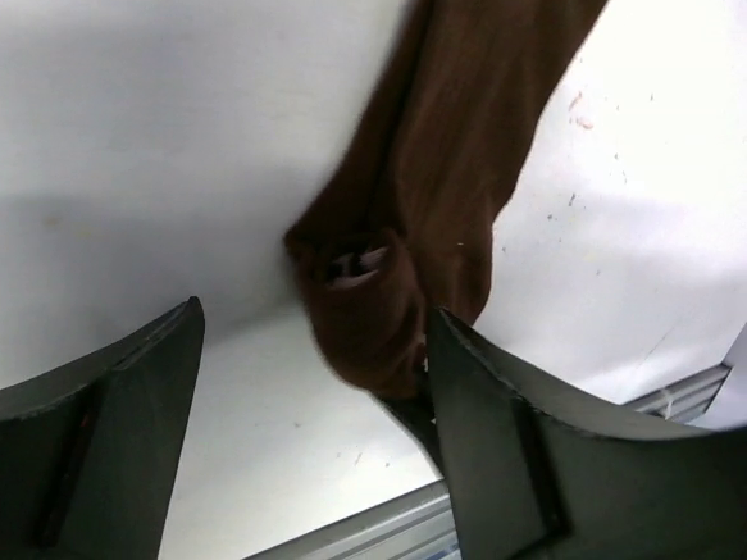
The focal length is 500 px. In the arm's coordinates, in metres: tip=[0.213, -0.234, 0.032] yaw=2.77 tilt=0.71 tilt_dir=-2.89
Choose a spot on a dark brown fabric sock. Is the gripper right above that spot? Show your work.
Dark brown fabric sock: at (504, 14)
Where the gripper would land: (300, 302)
Gap right in the picture: about 0.082 m
Gap up in the picture: about 0.078 m
Picture right, in the arm's axes = (cos(yaw), sin(yaw)) = (cos(2.77), sin(2.77)) = (-0.932, 0.363)
Picture up, in the arm's axes = (-sin(yaw), cos(yaw)) = (-0.363, -0.932)
Move = gap right * picture right + gap up * picture up = 0.082 * (-0.932, 0.363) + 0.078 * (-0.363, -0.932) = (-0.105, -0.043) m
New position = tip + move = (0.213, -0.234) + (-0.105, -0.043) = (0.108, -0.277) m
Length of the move = sqrt((-0.105)^2 + (-0.043)^2) = 0.113 m
Lined up (within 0.02 m)? 0.113 >= 0.02, so no
